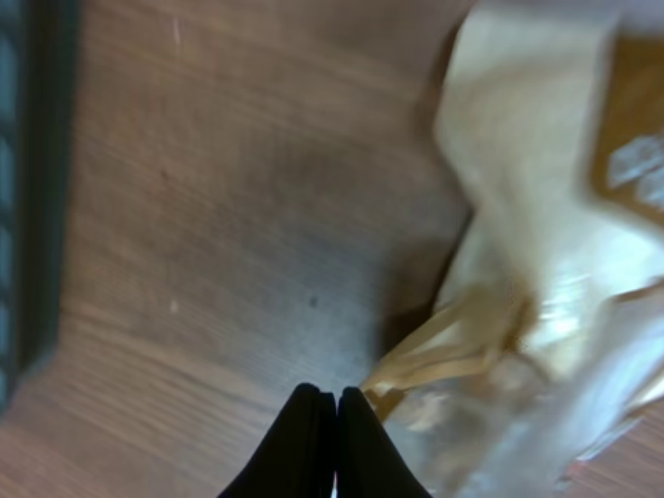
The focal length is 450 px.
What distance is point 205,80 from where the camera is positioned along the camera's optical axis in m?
0.200

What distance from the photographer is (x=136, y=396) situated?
26.3cm

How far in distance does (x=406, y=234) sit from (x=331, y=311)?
0.053 meters

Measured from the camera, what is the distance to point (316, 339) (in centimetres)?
22.2

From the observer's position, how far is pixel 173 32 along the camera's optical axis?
0.198 m

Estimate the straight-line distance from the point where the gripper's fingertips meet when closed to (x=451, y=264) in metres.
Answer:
0.117

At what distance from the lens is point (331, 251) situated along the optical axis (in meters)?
0.208

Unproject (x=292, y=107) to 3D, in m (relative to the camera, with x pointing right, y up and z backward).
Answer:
(-0.017, 0.061, -0.194)

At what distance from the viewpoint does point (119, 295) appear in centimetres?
24.5

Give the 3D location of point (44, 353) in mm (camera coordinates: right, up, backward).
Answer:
(-171, -62, -262)

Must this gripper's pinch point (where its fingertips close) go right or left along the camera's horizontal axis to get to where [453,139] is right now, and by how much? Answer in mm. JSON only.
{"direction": "right", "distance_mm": 49}

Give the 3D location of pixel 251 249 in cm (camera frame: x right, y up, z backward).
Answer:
(-3.9, 0.0, -21.8)

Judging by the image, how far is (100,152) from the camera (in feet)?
0.732

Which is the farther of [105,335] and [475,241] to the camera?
[105,335]

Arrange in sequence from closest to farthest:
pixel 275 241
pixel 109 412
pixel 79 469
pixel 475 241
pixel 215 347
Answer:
pixel 475 241, pixel 275 241, pixel 215 347, pixel 109 412, pixel 79 469

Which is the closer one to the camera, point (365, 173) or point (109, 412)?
point (365, 173)

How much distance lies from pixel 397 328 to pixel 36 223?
0.600ft

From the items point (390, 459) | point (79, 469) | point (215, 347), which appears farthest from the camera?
point (79, 469)

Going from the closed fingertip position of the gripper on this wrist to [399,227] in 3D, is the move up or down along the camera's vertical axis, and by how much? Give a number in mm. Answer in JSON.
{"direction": "up", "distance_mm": 43}

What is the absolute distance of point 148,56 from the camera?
8.00 inches

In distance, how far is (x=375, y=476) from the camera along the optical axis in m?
0.059

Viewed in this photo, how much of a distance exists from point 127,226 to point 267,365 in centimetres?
10.3

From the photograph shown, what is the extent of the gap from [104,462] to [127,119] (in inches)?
8.59

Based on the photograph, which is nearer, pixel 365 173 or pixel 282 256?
pixel 365 173

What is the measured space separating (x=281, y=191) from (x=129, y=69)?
9.2 cm

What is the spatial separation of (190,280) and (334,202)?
88 mm

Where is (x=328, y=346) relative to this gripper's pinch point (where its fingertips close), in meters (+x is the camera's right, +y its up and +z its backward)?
(0.000, -0.014, -0.126)
